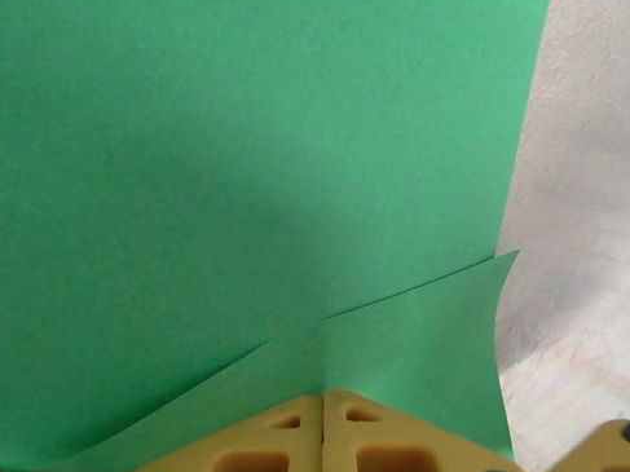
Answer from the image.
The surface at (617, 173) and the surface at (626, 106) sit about 2.3 cm from each other.
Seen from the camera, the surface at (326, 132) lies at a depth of 7.2 cm.
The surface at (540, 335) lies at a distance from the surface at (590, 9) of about 9.6 cm.
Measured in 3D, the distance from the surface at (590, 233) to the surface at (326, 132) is 12.1 cm.
